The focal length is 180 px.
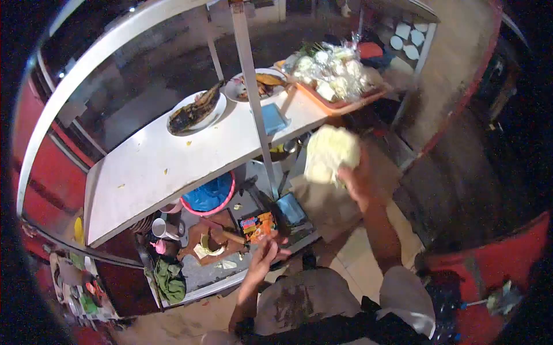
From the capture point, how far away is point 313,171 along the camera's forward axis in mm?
294

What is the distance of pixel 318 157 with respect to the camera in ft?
0.982

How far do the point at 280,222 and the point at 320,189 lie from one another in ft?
0.684

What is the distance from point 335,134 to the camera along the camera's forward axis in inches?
12.30

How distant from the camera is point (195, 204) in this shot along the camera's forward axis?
58.5cm

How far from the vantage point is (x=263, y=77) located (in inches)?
19.44

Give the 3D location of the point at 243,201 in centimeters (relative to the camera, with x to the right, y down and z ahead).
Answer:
(-16.4, 14.1, 70.5)

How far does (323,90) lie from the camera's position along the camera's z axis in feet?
1.457

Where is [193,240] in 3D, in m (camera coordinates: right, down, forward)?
(-0.361, 0.294, 0.602)

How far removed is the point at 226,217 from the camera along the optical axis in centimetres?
66.3

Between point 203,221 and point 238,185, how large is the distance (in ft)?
0.718

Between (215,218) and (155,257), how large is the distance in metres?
0.330

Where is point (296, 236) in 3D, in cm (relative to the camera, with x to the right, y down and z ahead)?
(4.5, 25.2, 60.9)

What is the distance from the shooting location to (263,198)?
704 mm

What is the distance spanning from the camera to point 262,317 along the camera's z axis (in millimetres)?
291

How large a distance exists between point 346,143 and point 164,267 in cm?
76.4
